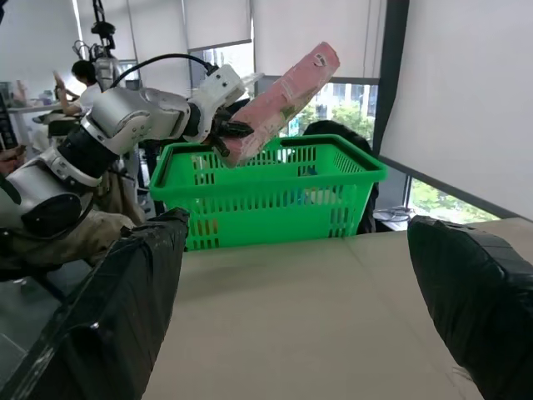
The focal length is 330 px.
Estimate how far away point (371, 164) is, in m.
0.56
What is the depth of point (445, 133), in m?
0.90
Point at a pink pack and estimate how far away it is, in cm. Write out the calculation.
Pixel: (279, 99)
Opposite edges: (265, 90), (292, 117)
Span in the image = sqrt((292 - 265)^2 + (117 - 90)^2) = 38 px
Physical span ≈ 6.4 cm
Distance = focal length * physical span / span in the image = 330 * 6.4 / 38 = 55.6 cm
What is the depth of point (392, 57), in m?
1.02
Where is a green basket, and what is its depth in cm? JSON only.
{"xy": [275, 201], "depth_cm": 53.6}
